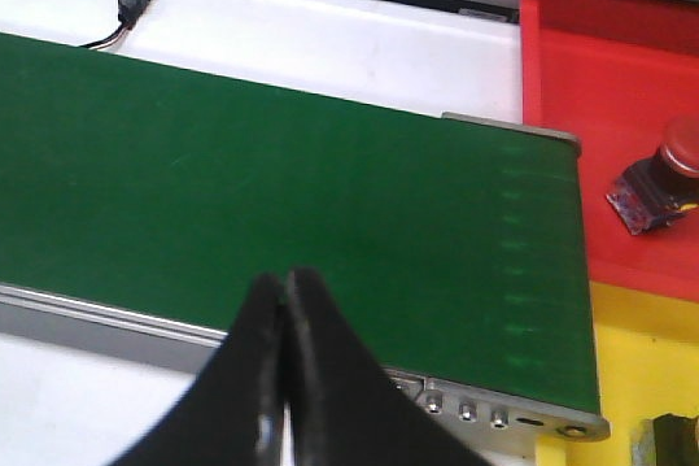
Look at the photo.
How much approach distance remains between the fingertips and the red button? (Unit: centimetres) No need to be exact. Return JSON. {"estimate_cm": 24}
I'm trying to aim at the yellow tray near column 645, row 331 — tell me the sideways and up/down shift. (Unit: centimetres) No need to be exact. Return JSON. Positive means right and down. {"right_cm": 20, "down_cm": 16}
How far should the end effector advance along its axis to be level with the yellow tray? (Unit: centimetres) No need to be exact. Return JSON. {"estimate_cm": 21}
